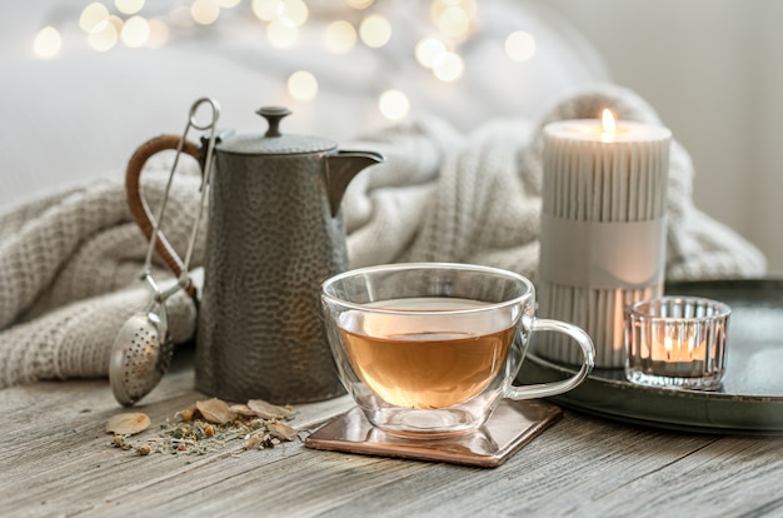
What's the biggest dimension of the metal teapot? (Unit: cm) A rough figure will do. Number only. 15
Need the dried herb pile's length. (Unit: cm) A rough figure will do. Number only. 9
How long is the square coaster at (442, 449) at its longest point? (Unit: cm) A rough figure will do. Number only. 12
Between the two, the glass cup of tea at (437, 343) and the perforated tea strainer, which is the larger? perforated tea strainer
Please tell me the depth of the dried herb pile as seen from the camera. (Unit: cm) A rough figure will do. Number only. 79
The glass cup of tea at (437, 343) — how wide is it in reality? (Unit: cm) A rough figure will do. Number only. 8
